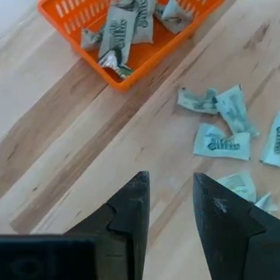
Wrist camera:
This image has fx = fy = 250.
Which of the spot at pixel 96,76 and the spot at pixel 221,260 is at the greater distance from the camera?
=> spot at pixel 96,76
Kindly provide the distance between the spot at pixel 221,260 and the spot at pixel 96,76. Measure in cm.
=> 24.4
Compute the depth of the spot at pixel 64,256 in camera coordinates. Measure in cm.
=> 3.6
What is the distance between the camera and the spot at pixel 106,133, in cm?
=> 26.9
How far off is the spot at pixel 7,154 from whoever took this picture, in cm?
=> 25.9
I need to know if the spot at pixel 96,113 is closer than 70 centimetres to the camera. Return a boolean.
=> True
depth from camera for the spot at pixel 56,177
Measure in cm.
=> 25.7
